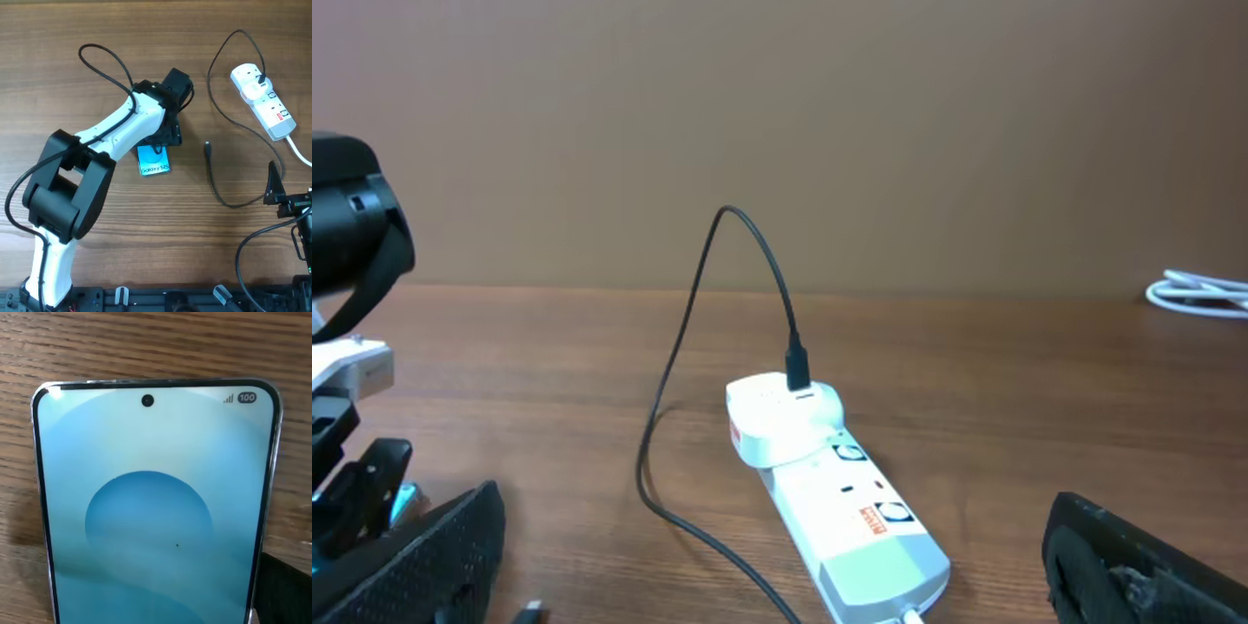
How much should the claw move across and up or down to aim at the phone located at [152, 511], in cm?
Just 1.2cm right and 2.2cm up.

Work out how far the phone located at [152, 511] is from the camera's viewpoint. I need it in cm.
I'd estimate 8.7cm.

